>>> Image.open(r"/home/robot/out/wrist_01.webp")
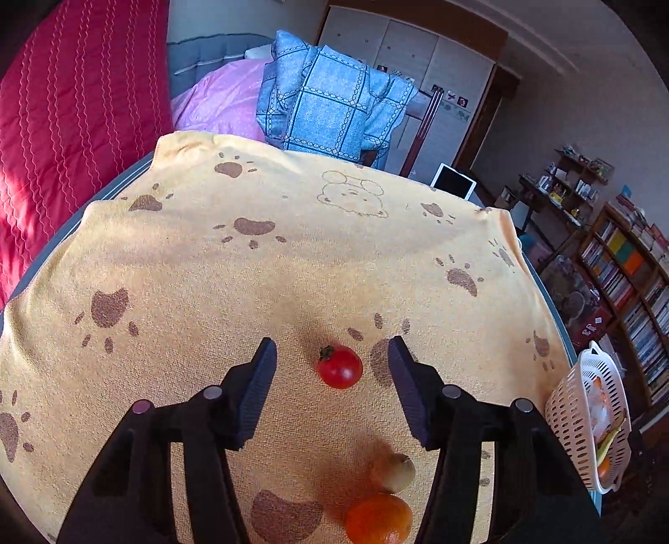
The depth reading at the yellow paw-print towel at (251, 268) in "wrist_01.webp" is 0.207 m.
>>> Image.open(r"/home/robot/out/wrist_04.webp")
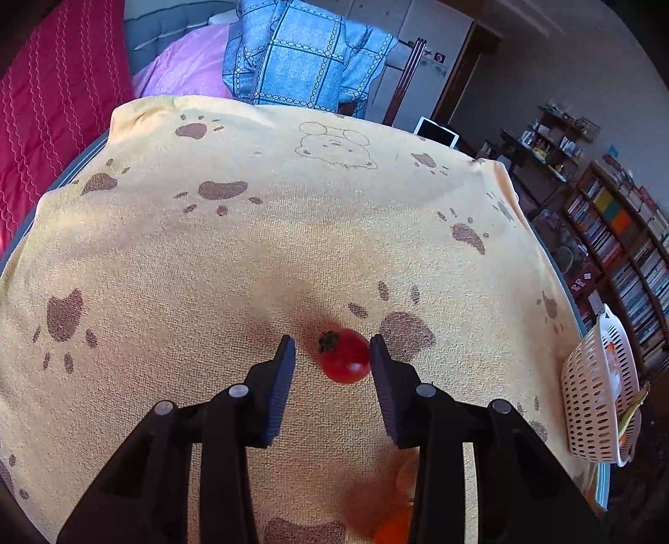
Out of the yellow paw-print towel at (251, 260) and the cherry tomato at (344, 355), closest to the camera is the cherry tomato.
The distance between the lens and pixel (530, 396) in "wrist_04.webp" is 0.158 m.
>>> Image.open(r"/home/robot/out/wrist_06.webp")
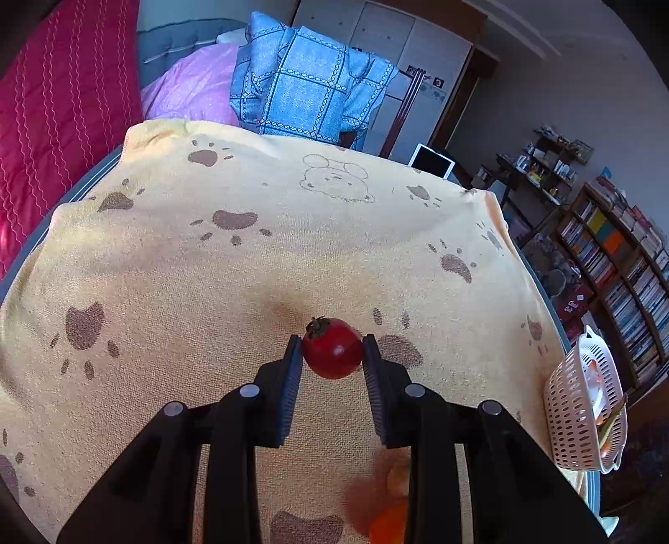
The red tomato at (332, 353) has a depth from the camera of 0.114 m.
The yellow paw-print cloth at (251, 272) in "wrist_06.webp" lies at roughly 0.185 m from the camera.
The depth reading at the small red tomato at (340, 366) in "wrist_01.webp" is 0.156 m.
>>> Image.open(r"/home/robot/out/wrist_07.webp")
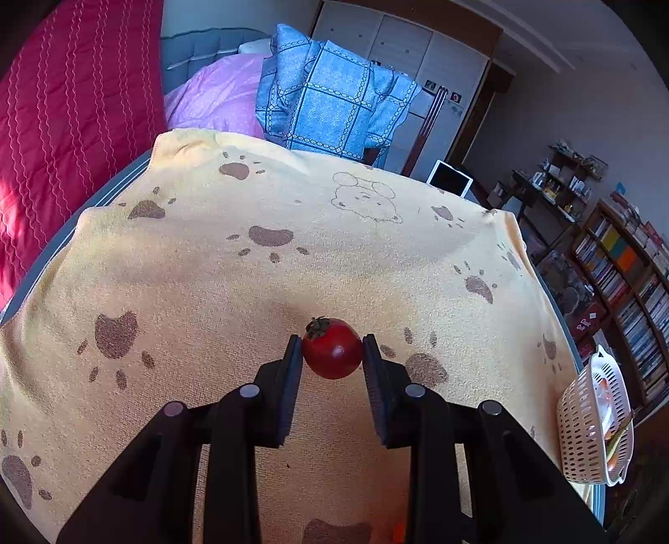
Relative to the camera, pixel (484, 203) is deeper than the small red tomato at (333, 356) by 2.997 m.
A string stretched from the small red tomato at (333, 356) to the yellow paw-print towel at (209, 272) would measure 0.125 m.
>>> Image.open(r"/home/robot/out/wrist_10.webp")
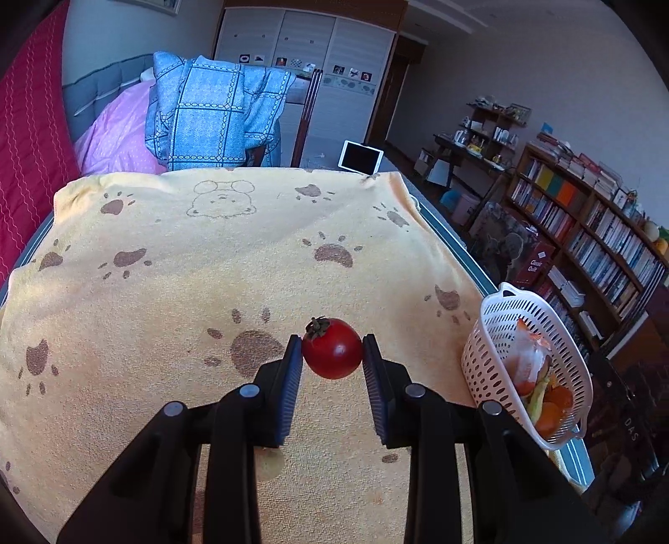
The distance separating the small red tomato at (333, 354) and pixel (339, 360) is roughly 0.004 m.
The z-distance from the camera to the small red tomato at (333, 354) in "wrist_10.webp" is 0.111 m.
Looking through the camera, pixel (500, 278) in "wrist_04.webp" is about 0.225 m away.
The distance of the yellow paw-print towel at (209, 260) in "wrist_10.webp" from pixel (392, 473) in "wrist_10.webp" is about 0.258 m.
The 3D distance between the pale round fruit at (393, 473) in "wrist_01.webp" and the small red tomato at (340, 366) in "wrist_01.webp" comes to 0.077 m.
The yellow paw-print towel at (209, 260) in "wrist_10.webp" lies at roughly 0.246 m from the camera.
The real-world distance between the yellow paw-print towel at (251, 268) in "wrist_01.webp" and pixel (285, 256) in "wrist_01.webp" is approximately 0.033 m.
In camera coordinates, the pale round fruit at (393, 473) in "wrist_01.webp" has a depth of 0.114 m.
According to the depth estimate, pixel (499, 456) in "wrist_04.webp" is 0.045 m from the camera.
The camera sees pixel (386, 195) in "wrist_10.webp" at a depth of 0.456 m.
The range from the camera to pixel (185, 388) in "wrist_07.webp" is 0.131 m.
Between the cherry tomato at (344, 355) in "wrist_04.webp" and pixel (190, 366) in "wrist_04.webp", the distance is 0.082 m.
